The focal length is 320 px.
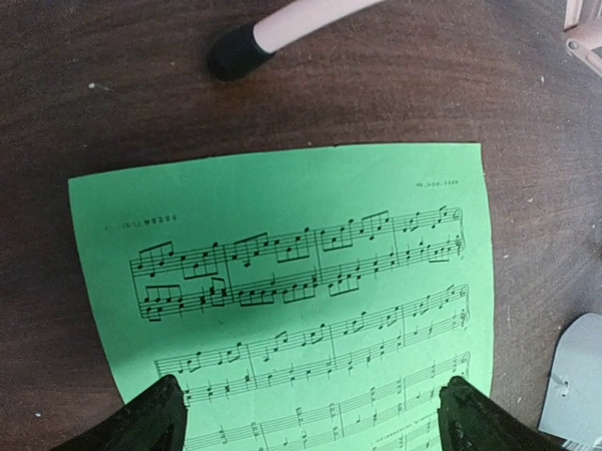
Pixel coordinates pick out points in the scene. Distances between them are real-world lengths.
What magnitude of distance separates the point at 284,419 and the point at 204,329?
60 millimetres

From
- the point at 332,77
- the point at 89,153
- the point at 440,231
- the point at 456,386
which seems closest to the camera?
the point at 456,386

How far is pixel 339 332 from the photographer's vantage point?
0.466ft

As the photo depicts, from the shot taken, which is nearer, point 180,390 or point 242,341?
point 180,390

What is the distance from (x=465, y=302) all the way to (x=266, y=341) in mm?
114

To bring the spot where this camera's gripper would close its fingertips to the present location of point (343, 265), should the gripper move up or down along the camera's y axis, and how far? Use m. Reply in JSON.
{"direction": "up", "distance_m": 0.039}

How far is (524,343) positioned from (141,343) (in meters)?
0.247

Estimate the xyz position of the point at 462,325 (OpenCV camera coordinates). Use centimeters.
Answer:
(9.0, 5.3, 16.6)

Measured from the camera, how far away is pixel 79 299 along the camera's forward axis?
10.8 cm

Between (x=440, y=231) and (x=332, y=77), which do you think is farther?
(x=440, y=231)

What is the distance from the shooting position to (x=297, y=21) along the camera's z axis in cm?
9.4

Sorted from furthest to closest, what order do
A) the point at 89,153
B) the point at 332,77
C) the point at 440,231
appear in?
the point at 440,231 → the point at 332,77 → the point at 89,153

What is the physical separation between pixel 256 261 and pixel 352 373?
0.073m

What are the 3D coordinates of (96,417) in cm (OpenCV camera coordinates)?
(-10.0, 8.6, 10.9)

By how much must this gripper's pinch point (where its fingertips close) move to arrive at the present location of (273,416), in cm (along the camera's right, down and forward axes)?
(-1.8, 3.3, 4.0)

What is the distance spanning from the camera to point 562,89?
20.4 cm

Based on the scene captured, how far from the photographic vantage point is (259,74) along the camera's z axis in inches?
5.02

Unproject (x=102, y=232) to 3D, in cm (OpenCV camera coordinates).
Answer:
(-8.3, -0.1, 11.0)

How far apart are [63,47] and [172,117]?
7.1cm

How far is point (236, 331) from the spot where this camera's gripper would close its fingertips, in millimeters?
49

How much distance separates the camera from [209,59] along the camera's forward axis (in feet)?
0.381

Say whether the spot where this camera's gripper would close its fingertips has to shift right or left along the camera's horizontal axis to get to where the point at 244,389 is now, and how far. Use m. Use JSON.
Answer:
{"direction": "left", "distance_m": 0.030}

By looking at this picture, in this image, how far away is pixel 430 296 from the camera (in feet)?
0.517

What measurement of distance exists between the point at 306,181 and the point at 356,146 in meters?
0.030

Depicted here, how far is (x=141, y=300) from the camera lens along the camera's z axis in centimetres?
11.6

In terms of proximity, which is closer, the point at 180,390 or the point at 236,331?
the point at 180,390

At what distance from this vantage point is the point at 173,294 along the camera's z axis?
0.393 ft
